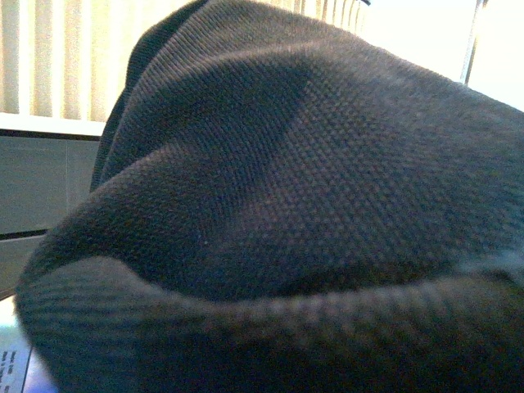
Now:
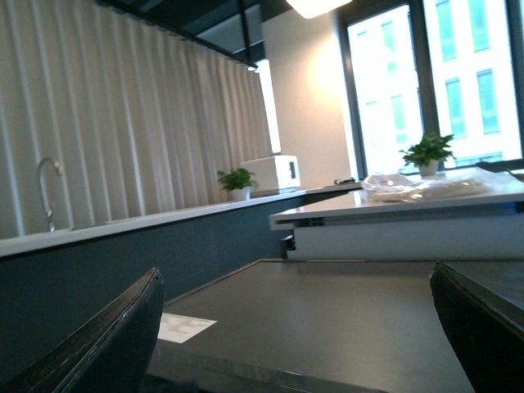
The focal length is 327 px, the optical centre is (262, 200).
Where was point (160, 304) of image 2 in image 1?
on the gripper
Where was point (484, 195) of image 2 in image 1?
out of view
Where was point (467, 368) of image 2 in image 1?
on the gripper
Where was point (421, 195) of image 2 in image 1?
out of view
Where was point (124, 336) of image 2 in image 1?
on the gripper
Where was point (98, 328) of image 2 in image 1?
on the gripper
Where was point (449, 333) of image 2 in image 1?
on the gripper
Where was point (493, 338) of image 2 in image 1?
on the gripper
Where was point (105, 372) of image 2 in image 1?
on the gripper
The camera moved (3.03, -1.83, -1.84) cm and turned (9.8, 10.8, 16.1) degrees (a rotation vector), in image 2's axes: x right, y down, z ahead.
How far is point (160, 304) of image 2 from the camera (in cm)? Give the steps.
In image 1: it moves with the camera, so can't triangulate
Estimated depth: about 9.6 cm
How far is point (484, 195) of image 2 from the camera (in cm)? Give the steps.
In image 1: out of view, so can't triangulate
Estimated depth: about 61.0 cm
